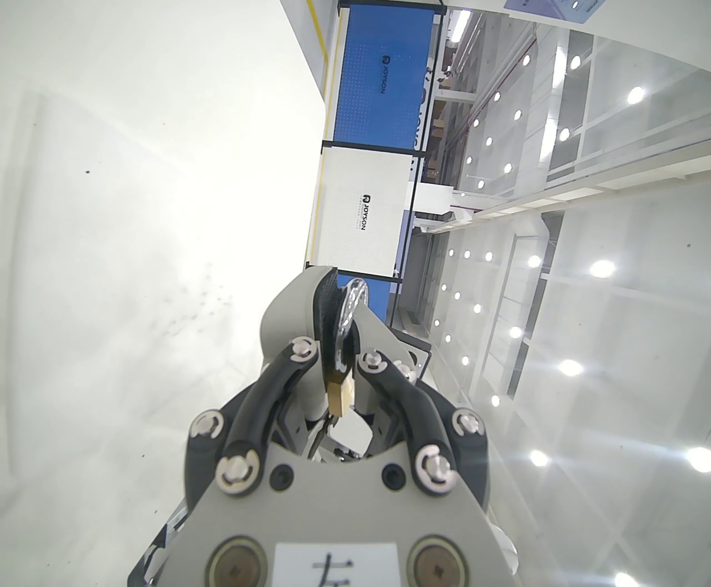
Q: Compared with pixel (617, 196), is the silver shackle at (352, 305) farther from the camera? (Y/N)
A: N
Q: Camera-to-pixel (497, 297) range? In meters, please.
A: It's 5.29m away.
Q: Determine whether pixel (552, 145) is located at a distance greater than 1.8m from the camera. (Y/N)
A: Y
